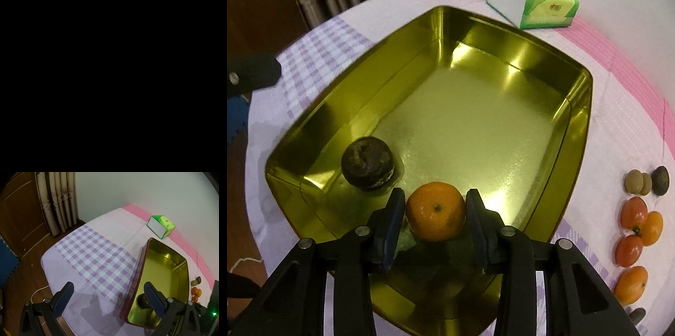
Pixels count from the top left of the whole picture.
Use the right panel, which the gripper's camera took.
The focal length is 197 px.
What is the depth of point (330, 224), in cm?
13.2
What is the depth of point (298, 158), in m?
0.13
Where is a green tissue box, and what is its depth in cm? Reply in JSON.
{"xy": [532, 1], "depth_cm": 18.6}
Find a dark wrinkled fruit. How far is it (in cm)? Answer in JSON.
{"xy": [367, 164], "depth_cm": 12.7}
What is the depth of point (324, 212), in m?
0.14
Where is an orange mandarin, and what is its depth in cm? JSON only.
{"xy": [436, 212], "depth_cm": 10.8}
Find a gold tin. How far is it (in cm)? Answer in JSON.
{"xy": [465, 117], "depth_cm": 16.7}
